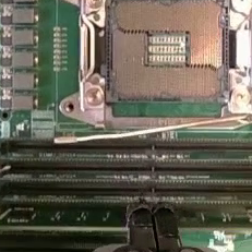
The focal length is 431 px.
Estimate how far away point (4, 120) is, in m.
0.211
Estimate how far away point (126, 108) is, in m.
0.208
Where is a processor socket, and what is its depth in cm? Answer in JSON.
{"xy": [164, 47], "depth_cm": 20.8}
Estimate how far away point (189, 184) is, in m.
0.206
